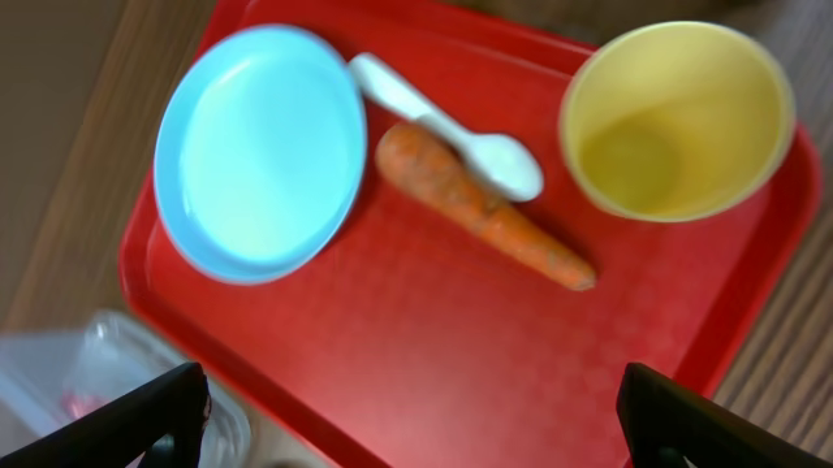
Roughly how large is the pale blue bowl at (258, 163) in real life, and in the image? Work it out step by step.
Physical size ≈ 18.4 cm
Edges: (260, 27), (260, 281)
Apparent size = 281 − 27 = 254 px
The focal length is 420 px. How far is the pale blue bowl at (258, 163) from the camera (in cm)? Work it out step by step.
Distance from the camera = focal length × physical size ÷ apparent size = 420 × 18.4 ÷ 254 = 30.4 cm
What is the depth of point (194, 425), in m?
0.089
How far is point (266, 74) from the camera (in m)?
0.319
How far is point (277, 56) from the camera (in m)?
0.314
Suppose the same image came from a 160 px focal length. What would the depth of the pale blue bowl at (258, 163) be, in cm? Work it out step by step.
Distance from the camera = focal length × physical size ÷ apparent size = 160 × 18.4 ÷ 254 = 11.6 cm
